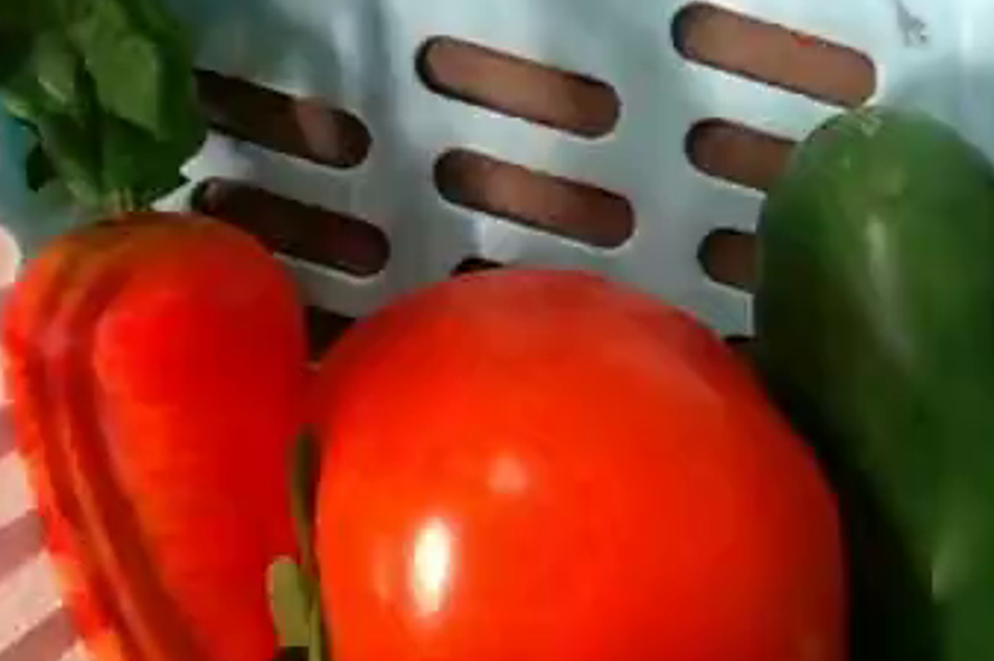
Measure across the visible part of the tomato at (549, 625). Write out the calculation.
Physical span ≈ 5.8 cm
Edge pixels: (333, 642), (841, 603)
Span in pixels = √((841 − 333)² + (642 − 603)²) = 509 px
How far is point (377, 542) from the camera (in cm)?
11.9
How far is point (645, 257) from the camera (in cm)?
18.7
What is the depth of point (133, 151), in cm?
16.4
